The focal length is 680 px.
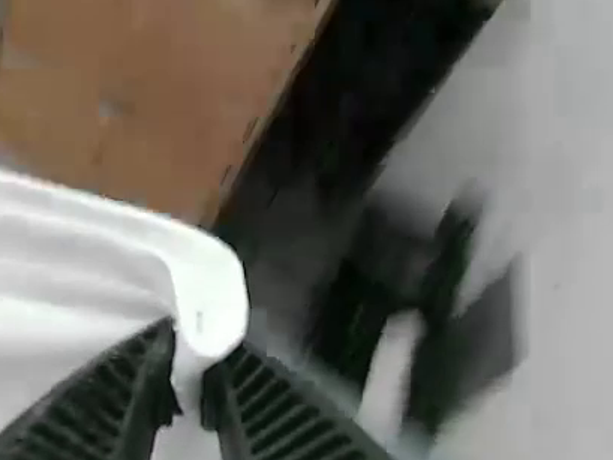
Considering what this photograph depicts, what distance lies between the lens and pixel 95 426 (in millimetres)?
95

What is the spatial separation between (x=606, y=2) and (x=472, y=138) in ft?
1.214

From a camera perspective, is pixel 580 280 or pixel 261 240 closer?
pixel 580 280

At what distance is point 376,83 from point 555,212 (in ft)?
1.575

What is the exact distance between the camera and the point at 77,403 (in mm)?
98

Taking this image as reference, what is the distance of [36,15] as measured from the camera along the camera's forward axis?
3.460 ft

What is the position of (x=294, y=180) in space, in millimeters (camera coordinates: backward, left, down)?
(-1715, 30, -124)

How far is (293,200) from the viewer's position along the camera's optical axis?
167.0 centimetres

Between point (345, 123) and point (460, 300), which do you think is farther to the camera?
point (345, 123)

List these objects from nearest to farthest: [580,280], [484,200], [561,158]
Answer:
[580,280]
[561,158]
[484,200]

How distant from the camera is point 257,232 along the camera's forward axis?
60.90 inches

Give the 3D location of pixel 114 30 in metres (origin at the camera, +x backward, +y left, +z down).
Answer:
(-1.045, 0.300, -0.313)

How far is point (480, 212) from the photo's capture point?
1445 mm

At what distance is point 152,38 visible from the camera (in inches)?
40.97

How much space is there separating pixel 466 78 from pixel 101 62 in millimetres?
783

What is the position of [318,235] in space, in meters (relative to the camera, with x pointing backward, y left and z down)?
(-1.629, -0.028, 0.014)

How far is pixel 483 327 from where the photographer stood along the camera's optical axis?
124.1 centimetres

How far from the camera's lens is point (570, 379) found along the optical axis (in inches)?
39.02

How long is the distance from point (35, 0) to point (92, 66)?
0.130 m

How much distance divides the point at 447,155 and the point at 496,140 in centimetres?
14.2

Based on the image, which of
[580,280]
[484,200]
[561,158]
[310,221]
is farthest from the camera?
[310,221]

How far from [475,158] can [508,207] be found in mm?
170

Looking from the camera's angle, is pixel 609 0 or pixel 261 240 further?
pixel 261 240
